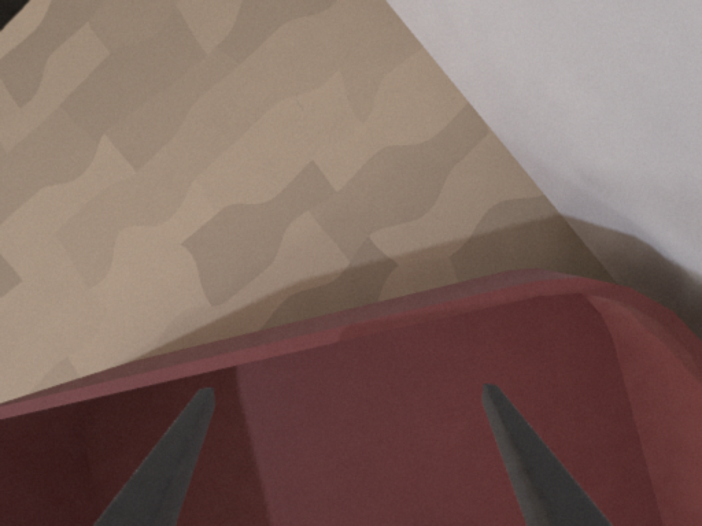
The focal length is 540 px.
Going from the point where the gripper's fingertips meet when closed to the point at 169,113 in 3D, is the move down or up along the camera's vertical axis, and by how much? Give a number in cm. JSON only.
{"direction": "up", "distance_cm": 10.4}

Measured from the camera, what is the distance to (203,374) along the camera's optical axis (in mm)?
251

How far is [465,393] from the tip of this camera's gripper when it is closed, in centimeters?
10.8

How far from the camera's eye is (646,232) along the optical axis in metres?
0.140

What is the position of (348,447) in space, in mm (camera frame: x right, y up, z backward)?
(-1, -82, -237)

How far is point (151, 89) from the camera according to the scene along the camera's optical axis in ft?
0.846

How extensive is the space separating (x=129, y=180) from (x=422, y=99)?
0.145 metres

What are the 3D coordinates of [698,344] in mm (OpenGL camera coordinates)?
(84, -20, -129)

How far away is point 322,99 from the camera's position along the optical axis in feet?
0.787

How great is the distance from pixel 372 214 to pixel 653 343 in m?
0.120

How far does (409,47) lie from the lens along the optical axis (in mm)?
232

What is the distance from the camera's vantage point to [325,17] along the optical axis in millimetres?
239

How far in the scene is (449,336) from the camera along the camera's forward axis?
8.93 inches

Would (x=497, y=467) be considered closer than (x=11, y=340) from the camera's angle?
Yes

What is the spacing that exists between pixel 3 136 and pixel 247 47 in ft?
0.455

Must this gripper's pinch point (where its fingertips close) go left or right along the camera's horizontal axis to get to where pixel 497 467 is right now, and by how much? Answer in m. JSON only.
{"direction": "right", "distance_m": 0.062}

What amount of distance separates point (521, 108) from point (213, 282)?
15.8 centimetres

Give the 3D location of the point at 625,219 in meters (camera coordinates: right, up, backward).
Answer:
(0.076, 0.012, -0.148)

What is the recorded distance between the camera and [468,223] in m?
0.227

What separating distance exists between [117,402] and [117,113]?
0.141 meters

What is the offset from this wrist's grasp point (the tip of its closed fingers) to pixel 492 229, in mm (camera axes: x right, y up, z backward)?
(60, 46, -93)

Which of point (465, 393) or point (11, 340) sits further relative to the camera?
point (11, 340)

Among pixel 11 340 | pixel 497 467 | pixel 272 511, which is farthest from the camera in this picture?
pixel 11 340

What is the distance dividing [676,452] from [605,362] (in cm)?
5.1

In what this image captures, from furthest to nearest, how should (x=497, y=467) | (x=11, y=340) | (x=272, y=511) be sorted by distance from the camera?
(x=11, y=340) > (x=272, y=511) > (x=497, y=467)

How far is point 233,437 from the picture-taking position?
24.8 cm

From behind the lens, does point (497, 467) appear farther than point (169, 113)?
No
